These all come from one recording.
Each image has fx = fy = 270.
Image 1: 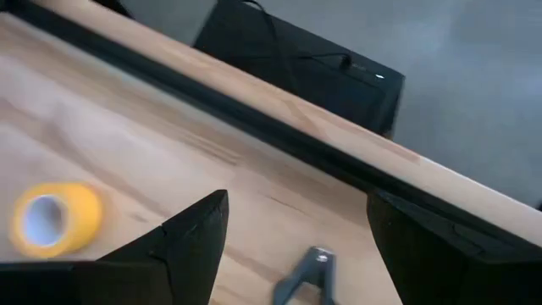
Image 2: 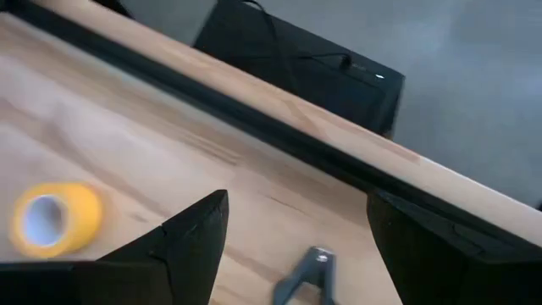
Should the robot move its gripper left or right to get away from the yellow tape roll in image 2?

Right

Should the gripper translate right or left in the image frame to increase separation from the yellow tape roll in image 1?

Right

